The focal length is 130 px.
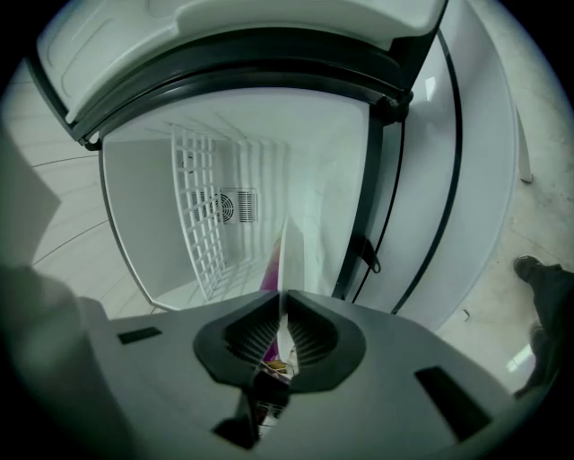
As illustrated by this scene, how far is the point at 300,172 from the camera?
0.331 m

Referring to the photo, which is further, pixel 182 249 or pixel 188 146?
pixel 182 249

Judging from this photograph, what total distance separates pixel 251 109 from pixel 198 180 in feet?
0.552

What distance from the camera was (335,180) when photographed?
0.196 meters

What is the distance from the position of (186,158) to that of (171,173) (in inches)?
6.54

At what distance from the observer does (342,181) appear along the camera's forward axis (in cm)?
17.6

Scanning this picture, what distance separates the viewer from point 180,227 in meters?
0.334

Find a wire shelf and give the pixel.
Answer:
(202, 225)

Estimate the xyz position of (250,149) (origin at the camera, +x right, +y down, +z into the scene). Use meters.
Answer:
(-0.089, -0.194, 0.305)

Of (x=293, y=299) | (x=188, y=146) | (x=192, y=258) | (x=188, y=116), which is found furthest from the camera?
(x=192, y=258)

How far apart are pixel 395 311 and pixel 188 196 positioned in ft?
1.174

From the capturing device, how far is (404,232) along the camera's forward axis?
128 millimetres

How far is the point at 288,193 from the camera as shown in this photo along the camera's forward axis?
0.353 metres

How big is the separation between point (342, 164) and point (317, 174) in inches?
4.65

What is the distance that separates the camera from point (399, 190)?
0.134 metres

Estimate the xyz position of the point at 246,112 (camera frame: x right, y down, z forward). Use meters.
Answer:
(-0.055, -0.156, 0.148)

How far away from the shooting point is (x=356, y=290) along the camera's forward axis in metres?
0.215

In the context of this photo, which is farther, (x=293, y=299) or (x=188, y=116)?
(x=188, y=116)
